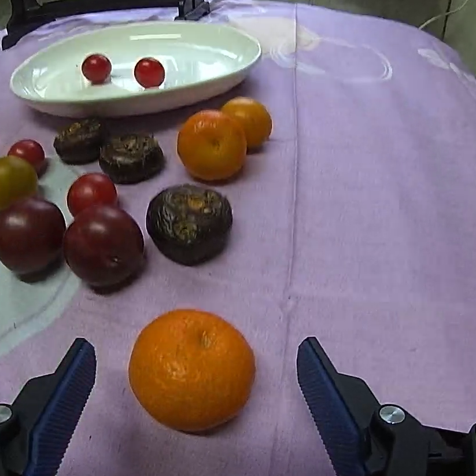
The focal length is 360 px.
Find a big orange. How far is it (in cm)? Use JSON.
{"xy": [210, 140], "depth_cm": 20.6}
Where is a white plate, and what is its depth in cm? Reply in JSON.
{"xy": [203, 57], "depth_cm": 35.2}
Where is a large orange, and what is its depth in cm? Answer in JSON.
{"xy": [190, 368], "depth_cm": 11.2}
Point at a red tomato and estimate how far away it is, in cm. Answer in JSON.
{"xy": [91, 190], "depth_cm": 19.0}
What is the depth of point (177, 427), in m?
0.116
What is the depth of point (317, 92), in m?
0.295
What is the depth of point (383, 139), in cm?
24.5
